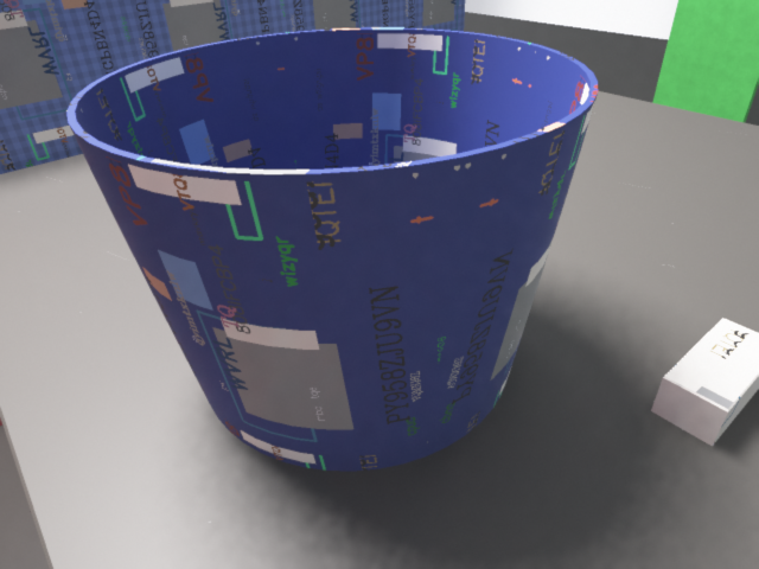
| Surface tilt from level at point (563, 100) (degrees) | 84° |
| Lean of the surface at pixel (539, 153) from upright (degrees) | 6° |
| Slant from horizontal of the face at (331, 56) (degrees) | 84° |
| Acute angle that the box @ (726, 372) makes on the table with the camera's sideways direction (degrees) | 41° |
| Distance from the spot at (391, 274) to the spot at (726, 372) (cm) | 21.2 centimetres |
